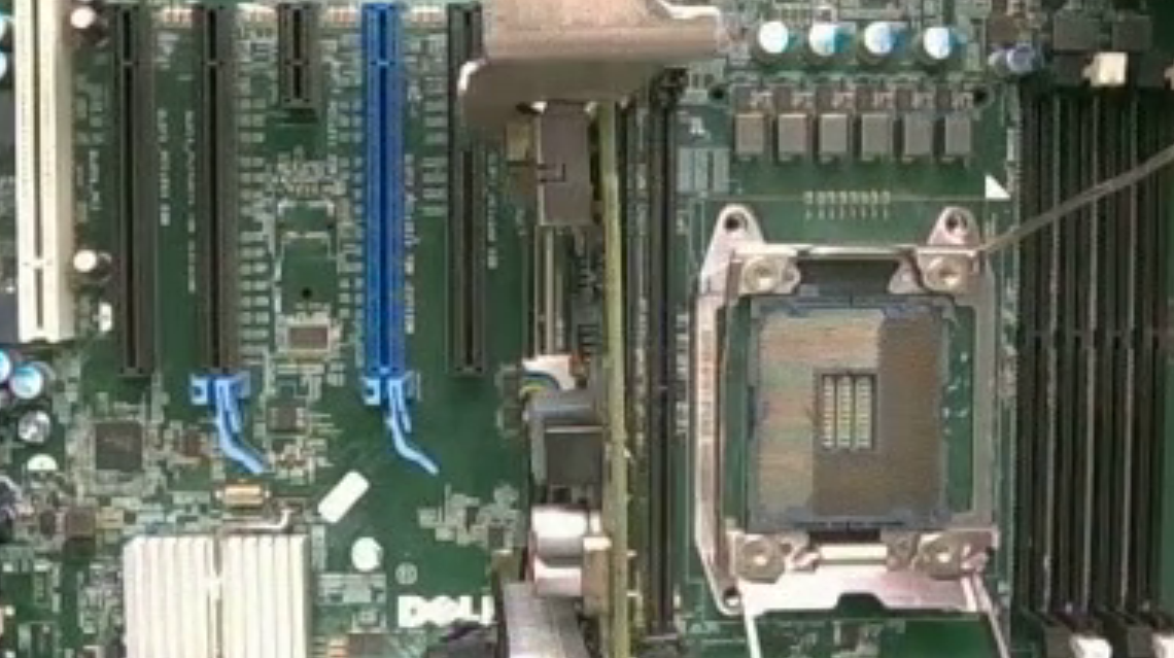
So in this shot, is the CPU socket located at <844, 378> right or left of the motherboard located at <295, 316>?

Right.

Quick one: the CPU socket located at <844, 378> narrower than 13 centimeters?

Yep.

